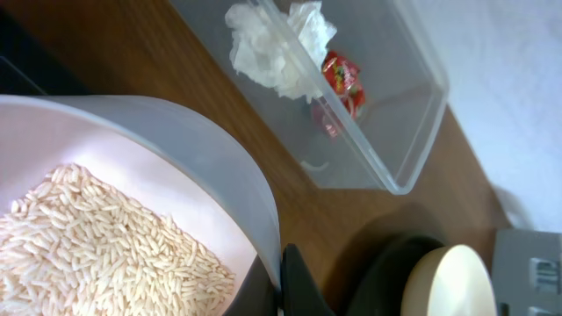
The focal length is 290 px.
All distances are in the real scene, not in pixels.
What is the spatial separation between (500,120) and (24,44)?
26.90 inches

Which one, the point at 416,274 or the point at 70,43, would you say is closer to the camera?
the point at 70,43

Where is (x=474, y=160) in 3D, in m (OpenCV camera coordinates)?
(0.415, 0.002, 0.611)

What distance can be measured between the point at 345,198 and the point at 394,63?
173 millimetres

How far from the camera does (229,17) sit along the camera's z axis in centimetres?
25.3

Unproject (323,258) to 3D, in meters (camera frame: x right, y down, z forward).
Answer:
(0.044, 0.106, 0.305)

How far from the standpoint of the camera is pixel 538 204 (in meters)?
0.617

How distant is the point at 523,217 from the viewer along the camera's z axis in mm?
661

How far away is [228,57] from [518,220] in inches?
30.73

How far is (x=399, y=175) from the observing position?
24.9 cm

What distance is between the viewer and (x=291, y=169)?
0.297 metres

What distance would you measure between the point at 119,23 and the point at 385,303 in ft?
1.309

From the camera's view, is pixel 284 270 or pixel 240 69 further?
pixel 240 69

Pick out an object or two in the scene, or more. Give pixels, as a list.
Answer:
- bowl [176, 150]

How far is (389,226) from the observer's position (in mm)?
386

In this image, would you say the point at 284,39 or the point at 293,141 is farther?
the point at 293,141

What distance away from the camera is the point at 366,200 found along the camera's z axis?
364 mm

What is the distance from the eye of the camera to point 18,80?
0.173m
